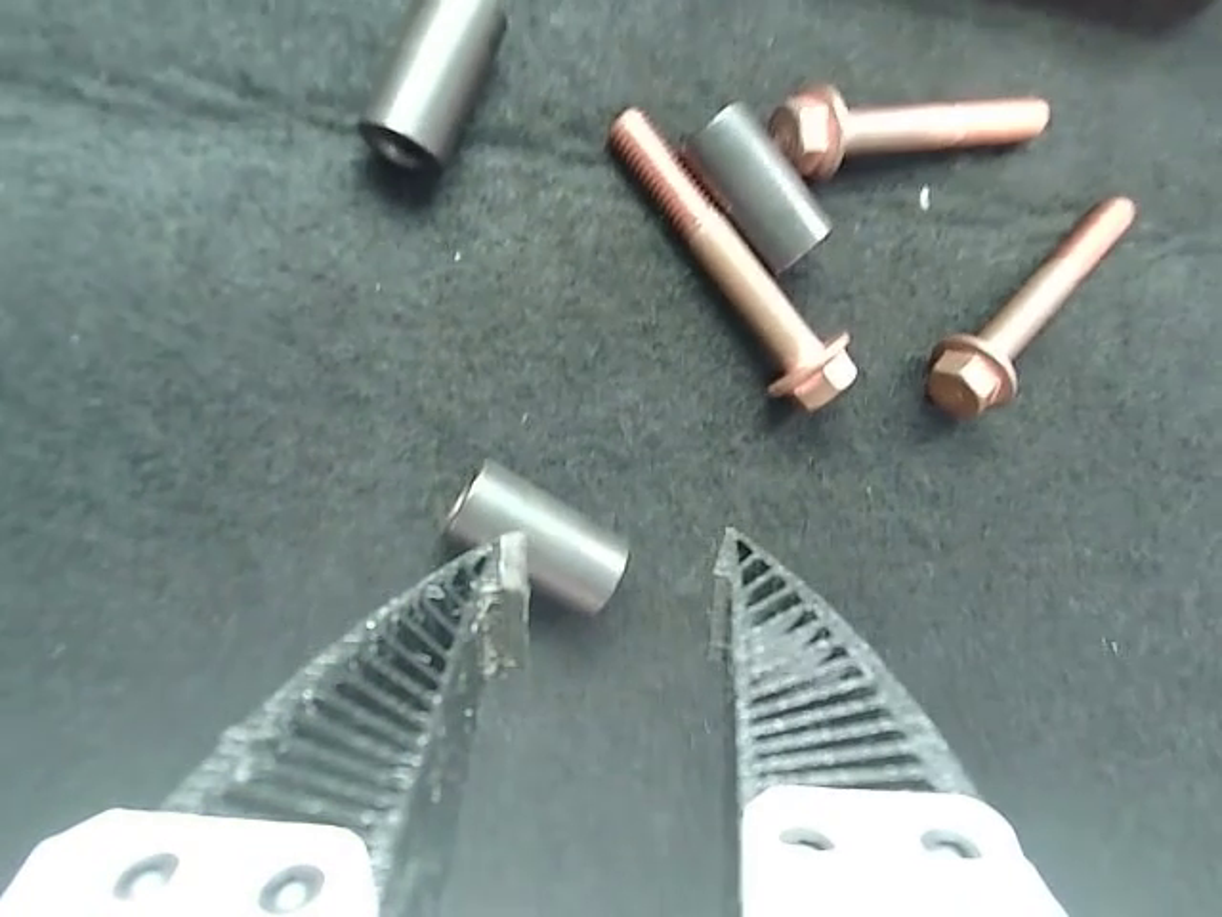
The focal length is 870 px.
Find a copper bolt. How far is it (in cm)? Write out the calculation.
Position in the image: (821, 371)
Edge pixels: (611, 148), (835, 394)
Apparent size = √((835 − 611)² + (394 − 148)²) = 333 px
Real size ≈ 7.0 cm
Distance = focal length × real size / apparent size = 870 × 7.0 / 333 = 18.3 cm
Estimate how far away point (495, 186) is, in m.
0.179
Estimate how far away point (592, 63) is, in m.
0.184
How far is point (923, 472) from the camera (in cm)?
20.1
